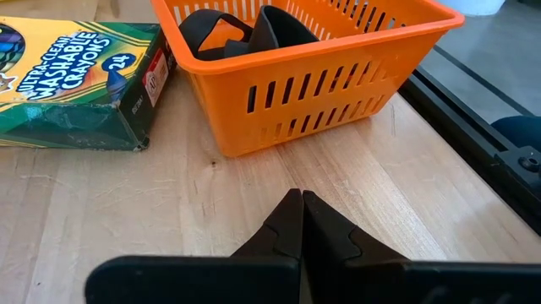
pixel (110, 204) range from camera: 14 cm
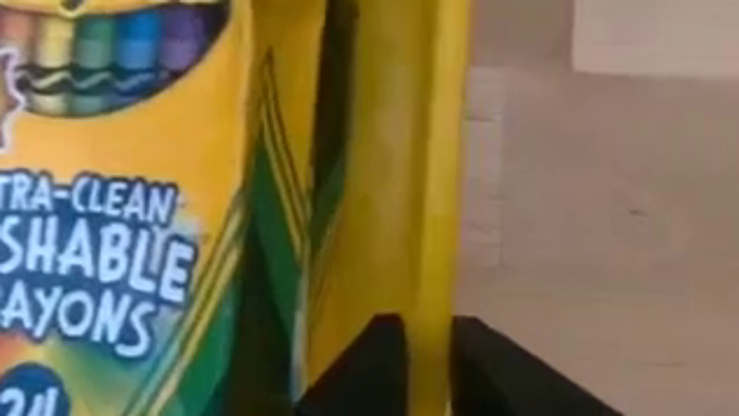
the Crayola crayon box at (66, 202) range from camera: 10 cm
